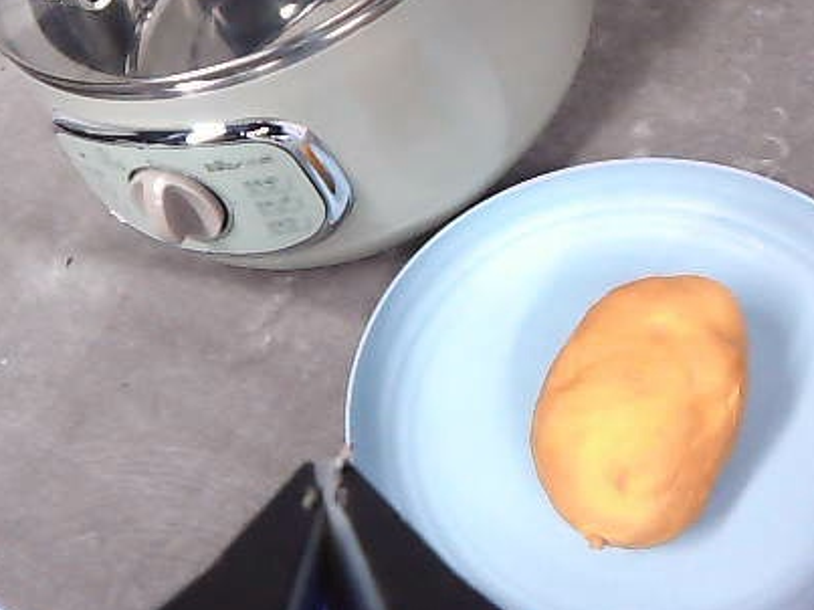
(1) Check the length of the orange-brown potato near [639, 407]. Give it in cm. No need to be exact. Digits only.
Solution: 9
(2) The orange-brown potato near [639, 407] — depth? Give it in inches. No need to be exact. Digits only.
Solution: 11
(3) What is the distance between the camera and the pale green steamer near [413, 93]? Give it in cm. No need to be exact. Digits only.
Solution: 33
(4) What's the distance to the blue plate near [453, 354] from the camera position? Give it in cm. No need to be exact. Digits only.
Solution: 37
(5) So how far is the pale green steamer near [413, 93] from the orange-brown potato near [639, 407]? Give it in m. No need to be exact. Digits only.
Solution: 0.13
